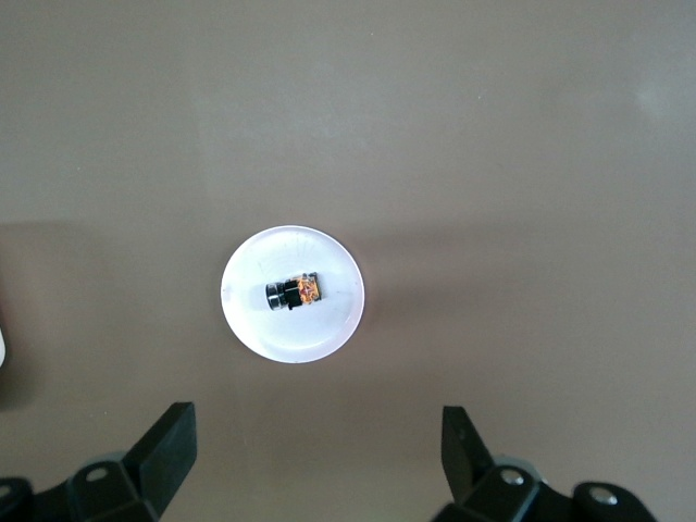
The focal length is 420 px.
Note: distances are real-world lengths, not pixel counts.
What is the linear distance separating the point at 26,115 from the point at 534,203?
2.119ft

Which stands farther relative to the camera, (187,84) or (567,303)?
(567,303)

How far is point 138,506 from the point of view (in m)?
0.090

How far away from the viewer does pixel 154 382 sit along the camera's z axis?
586 mm

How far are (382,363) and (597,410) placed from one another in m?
0.322

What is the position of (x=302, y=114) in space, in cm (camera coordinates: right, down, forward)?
(-5.9, -18.3, 51.8)

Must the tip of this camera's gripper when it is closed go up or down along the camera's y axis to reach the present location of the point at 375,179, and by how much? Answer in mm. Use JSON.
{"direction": "up", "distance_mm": 165}

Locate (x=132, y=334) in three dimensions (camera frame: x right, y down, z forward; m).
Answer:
(-0.299, 0.098, 0.571)

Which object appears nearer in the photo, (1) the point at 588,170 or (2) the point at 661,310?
(1) the point at 588,170

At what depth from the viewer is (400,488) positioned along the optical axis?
0.623 m

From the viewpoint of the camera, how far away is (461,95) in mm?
515

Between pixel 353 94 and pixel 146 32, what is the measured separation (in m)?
0.257

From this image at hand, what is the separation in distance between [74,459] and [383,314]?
497 millimetres

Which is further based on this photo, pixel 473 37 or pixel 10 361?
pixel 10 361

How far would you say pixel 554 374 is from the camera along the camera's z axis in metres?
0.591

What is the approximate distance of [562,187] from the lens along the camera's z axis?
540 millimetres

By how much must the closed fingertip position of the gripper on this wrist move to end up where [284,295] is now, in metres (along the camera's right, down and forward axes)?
(-0.073, -0.019, 0.370)

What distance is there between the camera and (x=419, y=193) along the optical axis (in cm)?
53.8

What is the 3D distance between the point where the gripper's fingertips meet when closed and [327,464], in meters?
0.508

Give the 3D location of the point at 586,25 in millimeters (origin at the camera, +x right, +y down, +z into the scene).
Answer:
(284, -286, 501)

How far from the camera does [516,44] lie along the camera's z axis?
1.655 ft

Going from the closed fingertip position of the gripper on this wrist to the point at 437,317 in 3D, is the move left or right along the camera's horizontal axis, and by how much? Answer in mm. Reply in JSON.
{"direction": "right", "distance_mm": 129}

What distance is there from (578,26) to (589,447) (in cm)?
57.3

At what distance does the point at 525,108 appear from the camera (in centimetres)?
51.9

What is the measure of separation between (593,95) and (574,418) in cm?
44.2
